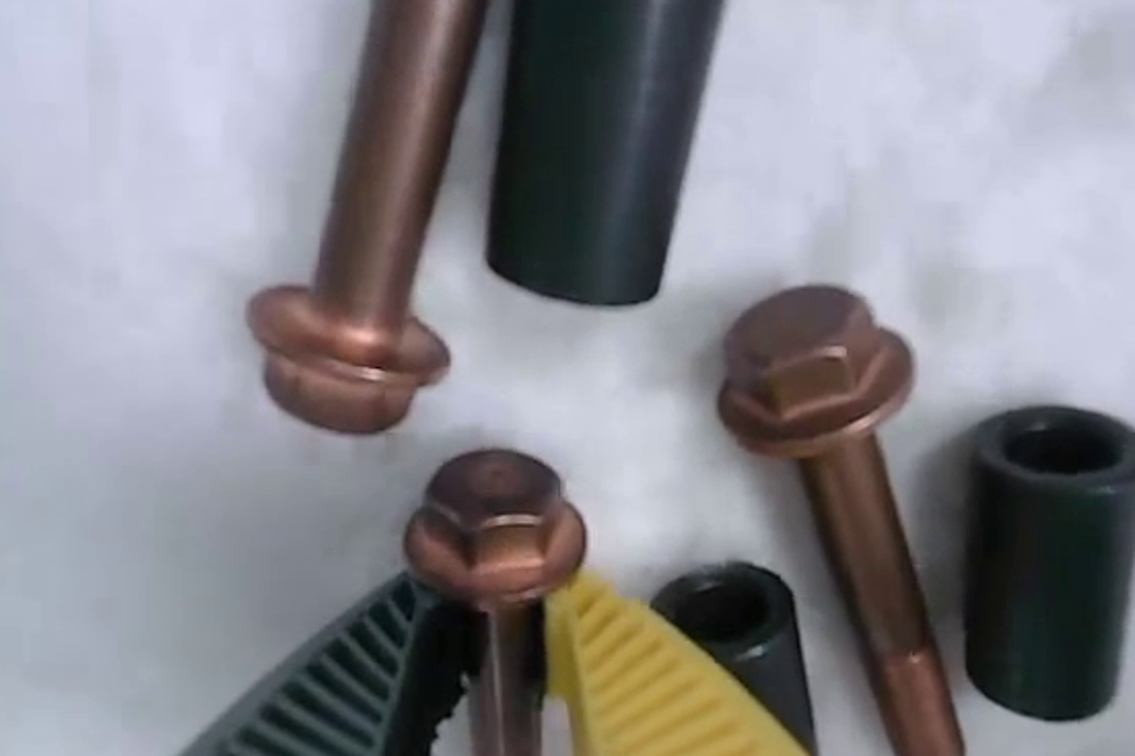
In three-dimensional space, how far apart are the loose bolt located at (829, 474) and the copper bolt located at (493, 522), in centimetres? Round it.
roughly 4 cm

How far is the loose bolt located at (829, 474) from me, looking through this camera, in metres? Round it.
roughly 0.11 m

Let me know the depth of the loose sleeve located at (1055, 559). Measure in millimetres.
roughly 106 mm

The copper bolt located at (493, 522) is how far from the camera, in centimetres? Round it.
roughly 10 cm

